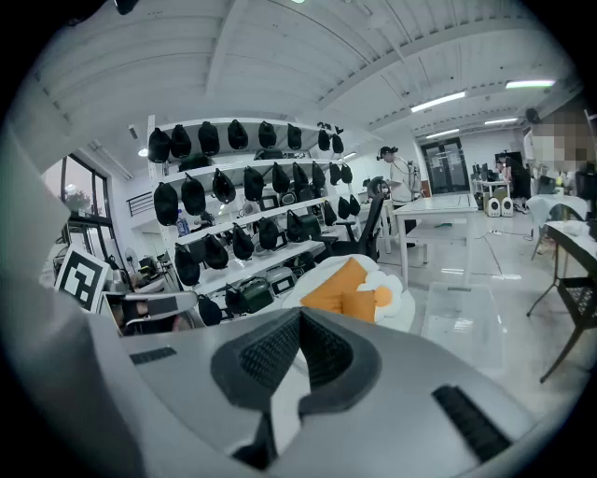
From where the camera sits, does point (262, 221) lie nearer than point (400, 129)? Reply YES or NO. YES.
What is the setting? It is a bright indoor workspace with a pale, shiny floor and a white beamed ceiling.
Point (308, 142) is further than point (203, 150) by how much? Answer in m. Roughly 0.923 m.
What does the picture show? A fisheye view past a gripper's dark textured jaws shows a bright room with shelves hung with rows of black items, tables and chairs.
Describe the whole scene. A grey gripper with dark textured jaws fills the foreground, and just beyond it are orange and white items on a pale rounded surface. Behind them stand white shelves with rows of black items hanging from them, and a black-and-white square marker is on the left. A person in a cap and light top stands near a white table in the background, with more tables and chairs to the right.
